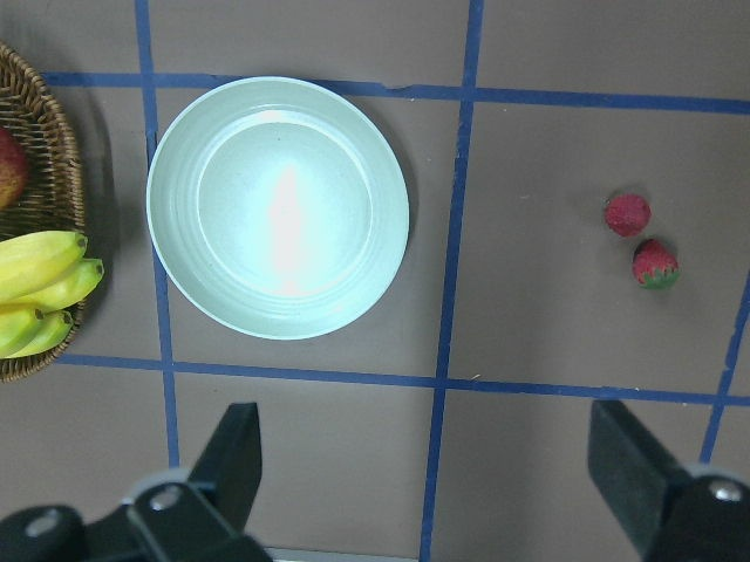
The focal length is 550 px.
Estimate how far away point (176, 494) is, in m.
0.100
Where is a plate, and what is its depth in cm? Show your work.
Location: (277, 204)
Endpoints: (147, 208), (408, 208)
Size in the image = 408 - 147 = 261 px
True size ≈ 19.8 cm
Depth = focal length · true size / size in the image = 550 · 19.8 / 261 = 41.7 cm
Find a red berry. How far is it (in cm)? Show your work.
Location: (628, 211)
Endpoints: (612, 228), (642, 198)
Size in the image = √((642 - 612)² + (228 - 198)²) = 42 px
True size ≈ 3.0 cm
Depth = focal length · true size / size in the image = 550 · 3.0 / 42 = 39.3 cm
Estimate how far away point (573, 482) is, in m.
0.501
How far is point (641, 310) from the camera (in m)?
0.448
